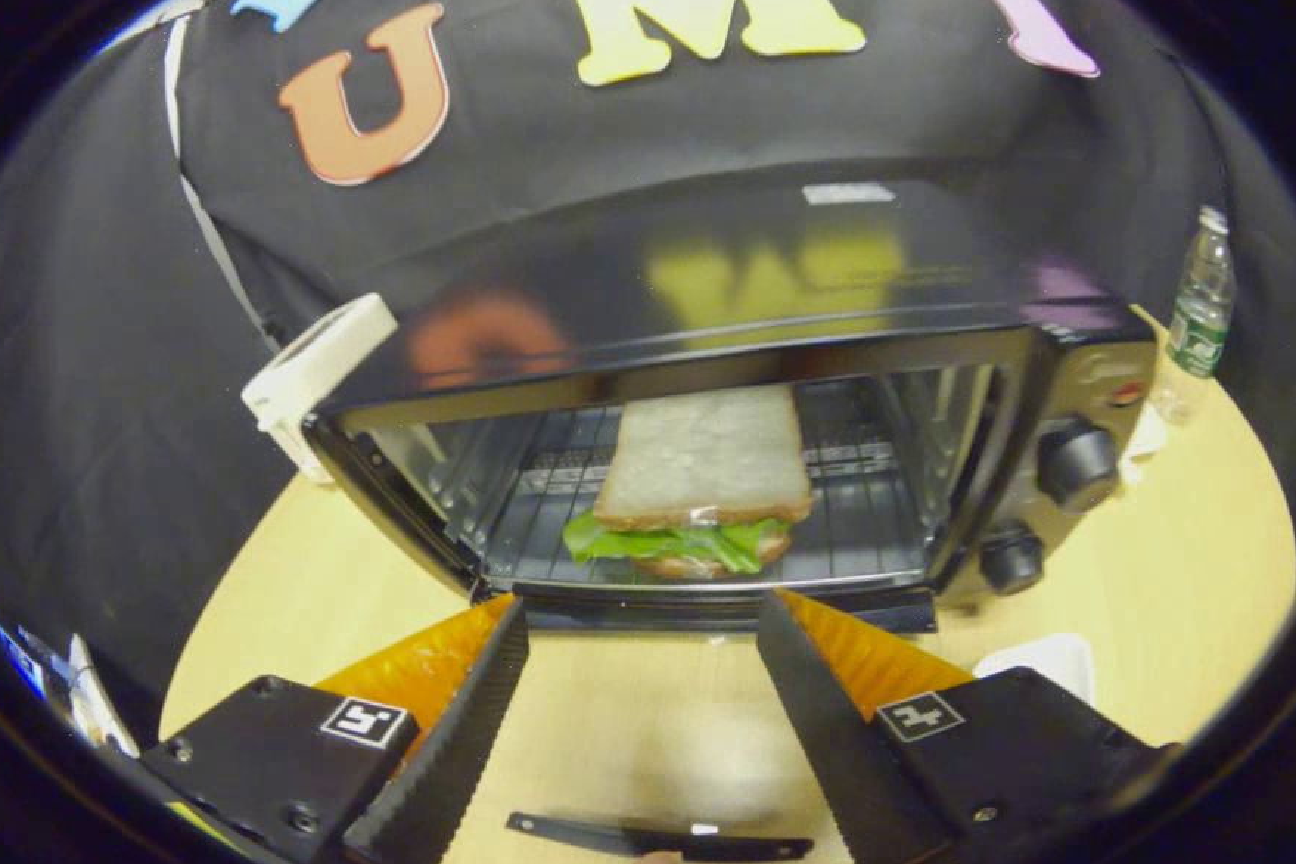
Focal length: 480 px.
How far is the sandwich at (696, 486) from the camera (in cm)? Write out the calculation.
Actual size ~ 13.4 cm
Endpoints: (597, 497), (807, 474)
Apparent size = sqrt((807 - 597)**2 + (497 - 474)**2) = 211 px
Depth = focal length * actual size / apparent size = 480 * 13.4 / 211 = 30.5 cm
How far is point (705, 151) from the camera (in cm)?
47.6
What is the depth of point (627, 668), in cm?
25.2
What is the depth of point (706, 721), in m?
0.209
